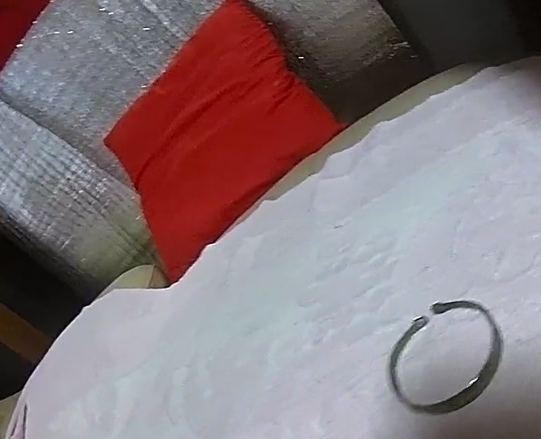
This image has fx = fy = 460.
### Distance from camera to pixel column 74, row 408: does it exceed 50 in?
No.

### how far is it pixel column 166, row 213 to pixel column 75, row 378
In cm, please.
About 32.8 cm.

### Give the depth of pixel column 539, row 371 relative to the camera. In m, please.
About 0.162 m.

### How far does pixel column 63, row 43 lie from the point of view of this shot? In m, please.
About 0.879 m.

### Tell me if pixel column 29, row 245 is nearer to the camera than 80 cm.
No.

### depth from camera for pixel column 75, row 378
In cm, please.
About 68.8 cm.

